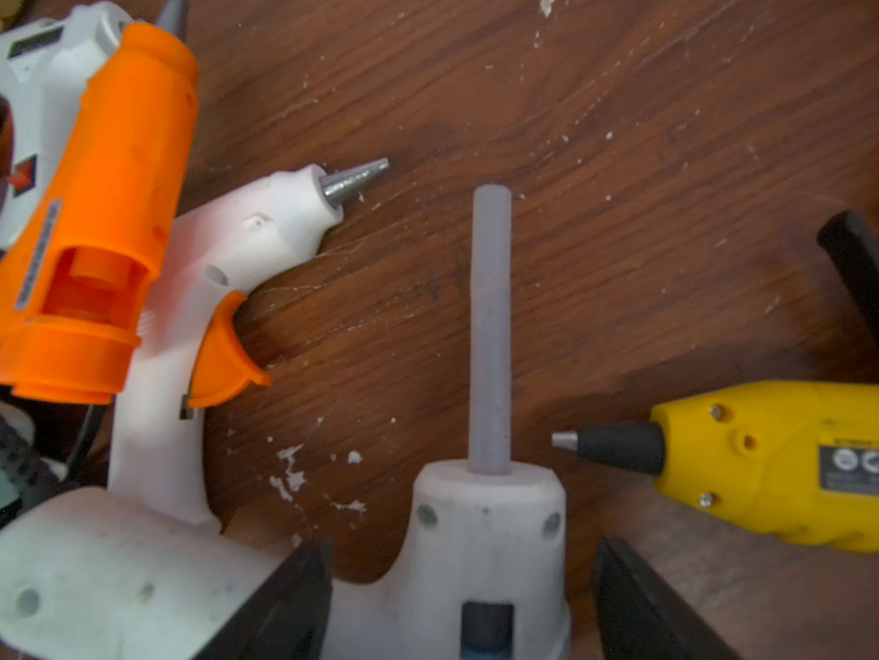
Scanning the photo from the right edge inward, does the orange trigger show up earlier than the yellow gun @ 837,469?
No.

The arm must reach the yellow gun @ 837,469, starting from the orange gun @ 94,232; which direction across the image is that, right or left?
Right.

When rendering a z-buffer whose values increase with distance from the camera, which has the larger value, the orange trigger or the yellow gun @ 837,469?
The orange trigger.

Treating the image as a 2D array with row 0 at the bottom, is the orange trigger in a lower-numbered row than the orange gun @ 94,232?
Yes.

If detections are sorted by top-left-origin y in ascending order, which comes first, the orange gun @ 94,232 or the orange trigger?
The orange gun.

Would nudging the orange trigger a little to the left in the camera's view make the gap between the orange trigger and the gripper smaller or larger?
Larger.

